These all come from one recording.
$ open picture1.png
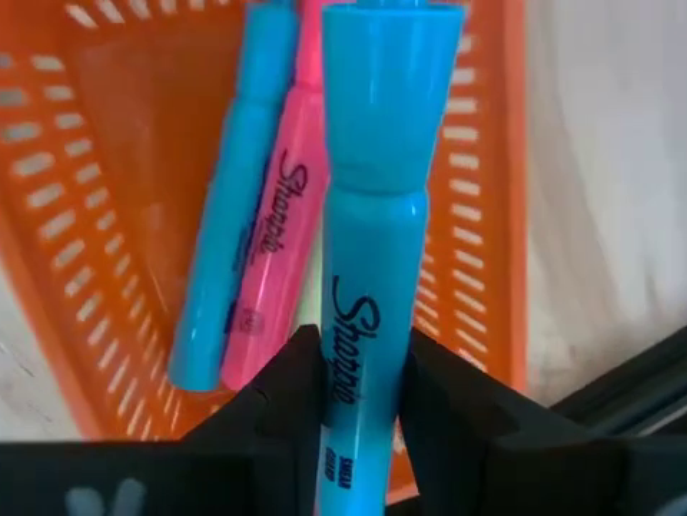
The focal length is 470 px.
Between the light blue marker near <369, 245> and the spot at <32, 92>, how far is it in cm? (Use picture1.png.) 8.8 centimetres
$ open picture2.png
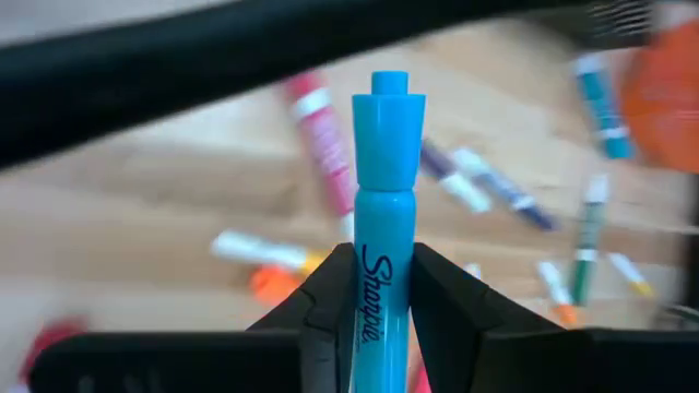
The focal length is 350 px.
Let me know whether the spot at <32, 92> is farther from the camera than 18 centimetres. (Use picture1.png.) Nope
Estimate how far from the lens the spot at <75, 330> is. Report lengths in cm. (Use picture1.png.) 10.3 centimetres
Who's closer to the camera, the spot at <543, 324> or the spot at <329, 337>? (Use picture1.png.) The spot at <329, 337>
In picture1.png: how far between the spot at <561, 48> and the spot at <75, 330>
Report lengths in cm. 17.4 centimetres
